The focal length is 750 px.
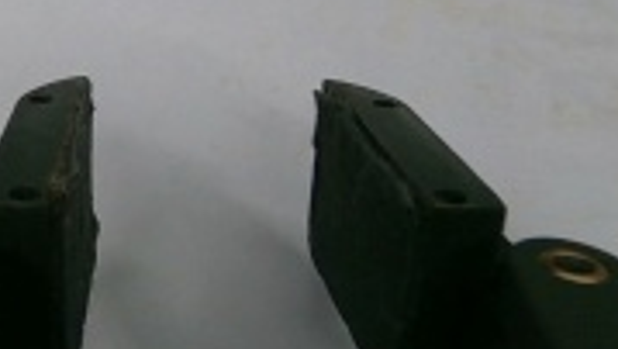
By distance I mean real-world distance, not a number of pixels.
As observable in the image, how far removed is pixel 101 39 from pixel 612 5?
94mm

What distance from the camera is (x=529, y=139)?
0.134m

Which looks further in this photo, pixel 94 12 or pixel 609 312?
pixel 94 12

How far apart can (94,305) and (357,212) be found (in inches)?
1.90

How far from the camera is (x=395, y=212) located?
76 millimetres

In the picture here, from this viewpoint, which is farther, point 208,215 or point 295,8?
point 295,8

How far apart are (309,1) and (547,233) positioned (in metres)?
0.057

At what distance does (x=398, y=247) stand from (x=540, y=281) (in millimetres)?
12

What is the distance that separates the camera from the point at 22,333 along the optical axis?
7.0 cm

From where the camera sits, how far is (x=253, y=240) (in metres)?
0.120

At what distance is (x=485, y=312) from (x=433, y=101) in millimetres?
66

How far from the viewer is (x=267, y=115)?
0.131 m

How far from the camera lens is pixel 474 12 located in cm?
14.6

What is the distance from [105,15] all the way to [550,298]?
99mm

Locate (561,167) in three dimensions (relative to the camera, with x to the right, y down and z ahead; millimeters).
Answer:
(39, -1, 132)

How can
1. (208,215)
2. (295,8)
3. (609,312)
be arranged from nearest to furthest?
1. (609,312)
2. (208,215)
3. (295,8)

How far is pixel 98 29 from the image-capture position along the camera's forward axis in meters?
0.136

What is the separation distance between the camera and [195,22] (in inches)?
5.46

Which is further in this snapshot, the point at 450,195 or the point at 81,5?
the point at 81,5

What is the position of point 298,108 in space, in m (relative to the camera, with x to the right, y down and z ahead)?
(-0.002, -0.011, 0.132)

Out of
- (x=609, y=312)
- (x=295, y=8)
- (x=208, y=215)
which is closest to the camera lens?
(x=609, y=312)

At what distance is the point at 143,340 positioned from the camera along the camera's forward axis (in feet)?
0.360

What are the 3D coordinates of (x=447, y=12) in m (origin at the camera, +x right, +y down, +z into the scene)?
(0.025, -0.030, 0.146)
